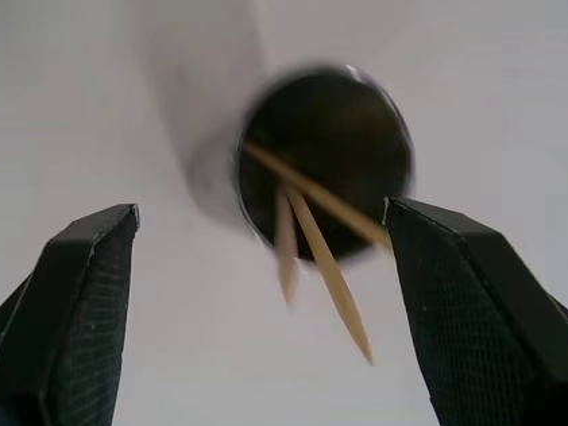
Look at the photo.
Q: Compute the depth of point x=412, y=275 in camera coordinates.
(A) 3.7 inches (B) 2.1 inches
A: (A) 3.7 inches
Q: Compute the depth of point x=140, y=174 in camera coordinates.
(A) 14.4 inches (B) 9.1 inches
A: (B) 9.1 inches
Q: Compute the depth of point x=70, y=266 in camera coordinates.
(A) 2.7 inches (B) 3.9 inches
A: (A) 2.7 inches
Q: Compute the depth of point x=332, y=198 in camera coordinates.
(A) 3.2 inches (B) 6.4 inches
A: (B) 6.4 inches
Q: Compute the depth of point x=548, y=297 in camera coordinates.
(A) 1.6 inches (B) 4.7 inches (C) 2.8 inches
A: (C) 2.8 inches
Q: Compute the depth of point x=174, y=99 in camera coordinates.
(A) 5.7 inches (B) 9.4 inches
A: (B) 9.4 inches
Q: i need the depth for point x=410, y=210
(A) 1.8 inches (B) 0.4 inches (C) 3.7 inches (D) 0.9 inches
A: (C) 3.7 inches
